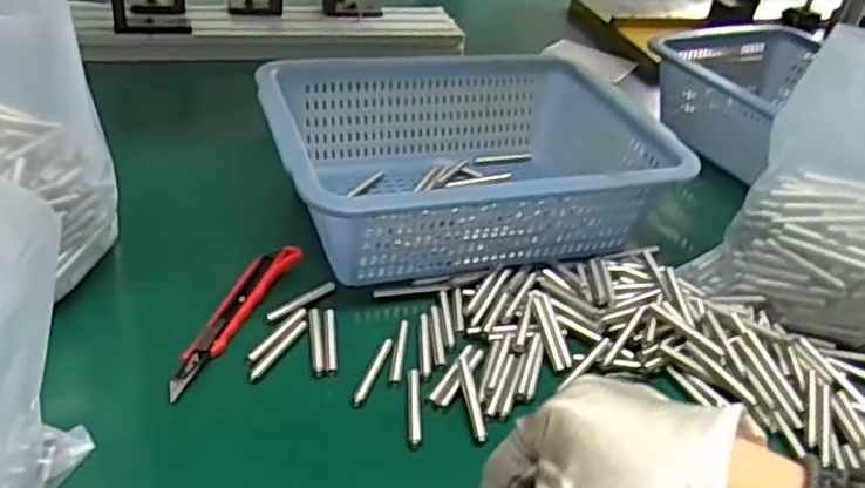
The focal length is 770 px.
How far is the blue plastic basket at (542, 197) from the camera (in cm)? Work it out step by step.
Edge pixels: (283, 169), (699, 161)
Real size across the line of sight ≈ 34.3 cm
Size in the image = √((699 − 283)² + (169 − 161)²) = 416 px
Depth = focal length × real size ÷ size in the image = 770 × 34.3 ÷ 416 = 63.5 cm
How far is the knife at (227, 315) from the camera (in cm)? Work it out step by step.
Edge pixels: (298, 246), (168, 400)
Real size across the line of sight ≈ 13.2 cm
Size in the image = √((298 − 168)² + (400 − 246)²) = 202 px
Depth = focal length × real size ÷ size in the image = 770 × 13.2 ÷ 202 = 50.3 cm
